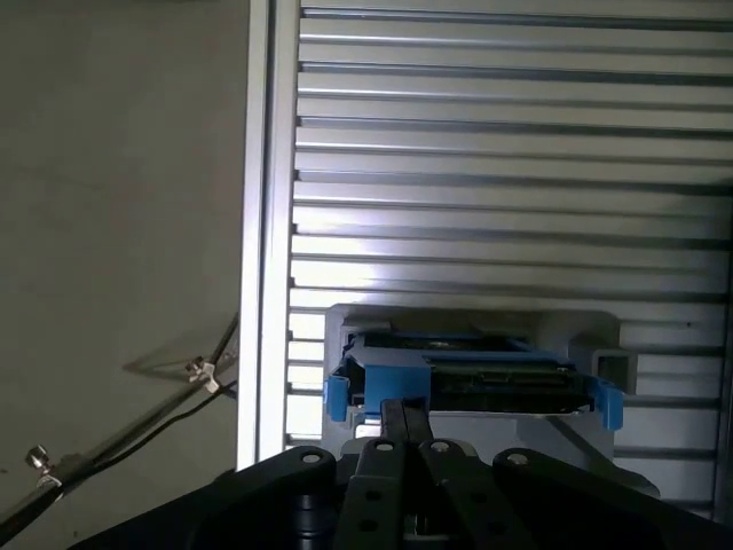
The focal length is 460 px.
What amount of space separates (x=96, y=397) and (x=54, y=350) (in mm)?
166

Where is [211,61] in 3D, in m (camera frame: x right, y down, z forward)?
(-0.392, -0.558, 1.142)

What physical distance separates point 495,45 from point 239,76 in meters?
0.97

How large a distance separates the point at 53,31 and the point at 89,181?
0.40 m

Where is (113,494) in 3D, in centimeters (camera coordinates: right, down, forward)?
(-67.1, 56.8, 119.5)

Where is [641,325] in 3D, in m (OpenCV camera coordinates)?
(0.205, 0.033, 0.334)

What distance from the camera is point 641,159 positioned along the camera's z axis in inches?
12.97

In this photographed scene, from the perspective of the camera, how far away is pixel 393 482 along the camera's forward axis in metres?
0.09

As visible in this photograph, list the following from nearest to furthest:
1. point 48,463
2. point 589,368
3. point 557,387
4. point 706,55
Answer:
point 557,387, point 589,368, point 706,55, point 48,463

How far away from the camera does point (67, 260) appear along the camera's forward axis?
1170mm

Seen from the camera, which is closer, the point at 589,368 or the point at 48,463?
the point at 589,368

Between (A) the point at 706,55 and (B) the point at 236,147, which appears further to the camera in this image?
(B) the point at 236,147

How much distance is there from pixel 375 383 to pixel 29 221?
134.2cm

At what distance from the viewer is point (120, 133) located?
3.798ft

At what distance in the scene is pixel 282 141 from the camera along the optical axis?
1.099 ft

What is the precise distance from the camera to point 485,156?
1.090 ft

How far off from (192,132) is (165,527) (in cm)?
122.2

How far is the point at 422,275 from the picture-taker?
13.22 inches

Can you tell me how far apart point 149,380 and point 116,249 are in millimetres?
352

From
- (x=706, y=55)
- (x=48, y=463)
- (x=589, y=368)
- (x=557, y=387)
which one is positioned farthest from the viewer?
(x=48, y=463)

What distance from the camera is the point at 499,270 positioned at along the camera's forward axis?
0.34 meters

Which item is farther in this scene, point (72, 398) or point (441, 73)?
point (72, 398)

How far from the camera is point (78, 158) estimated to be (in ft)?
3.82
